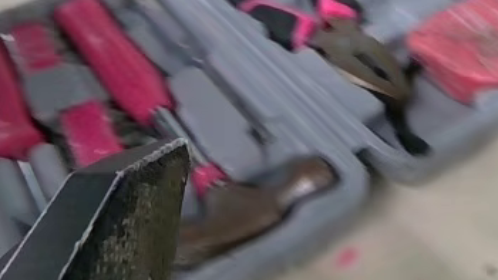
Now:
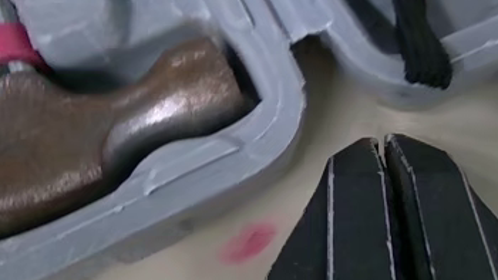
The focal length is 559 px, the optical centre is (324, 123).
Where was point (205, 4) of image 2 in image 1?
[304, 145]
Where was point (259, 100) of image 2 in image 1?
[344, 179]
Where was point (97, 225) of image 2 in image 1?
[285, 237]
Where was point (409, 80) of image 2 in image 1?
[412, 155]
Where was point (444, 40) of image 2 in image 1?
[423, 141]
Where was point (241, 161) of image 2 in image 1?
[344, 202]
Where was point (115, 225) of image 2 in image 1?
[294, 236]
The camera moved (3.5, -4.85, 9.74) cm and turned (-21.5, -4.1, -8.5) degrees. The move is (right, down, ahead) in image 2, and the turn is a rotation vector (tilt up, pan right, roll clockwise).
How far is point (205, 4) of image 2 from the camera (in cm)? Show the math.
Same point in image 1: (304, 145)
Lens distortion: small
Without the rotation = (304, 145) rotated by (21.5, 4.1, 8.5) degrees = (357, -72)
Disparity in x = 357 − 205 = 152 px
Pixels from centre = 357 − 324 = 33 px
Depth = (focal length × move right − pixels from centre × move ahead) ÷ disparity = (559 × 3.5 − 33 × 9.74) ÷ 152 = (1956.5 − 321.42) ÷ 152 = 1635.08 ÷ 152 = 10.8 cm
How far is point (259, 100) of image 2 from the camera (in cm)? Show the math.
Same point in image 1: (344, 179)
Lens distortion: small
Without the rotation = (344, 179) rotated by (21.5, 4.1, 8.5) degrees = (393, -29)
Disparity in x = 393 − 259 = 134 px
Pixels from centre = 393 − 324 = 69 px
Depth = (focal length × move right − pixels from centre × move ahead) ÷ disparity = (559 × 3.5 − 69 × 9.74) ÷ 134 = (1956.5 − 672.06) ÷ 134 = 1284.44 ÷ 134 = 9.6 cm
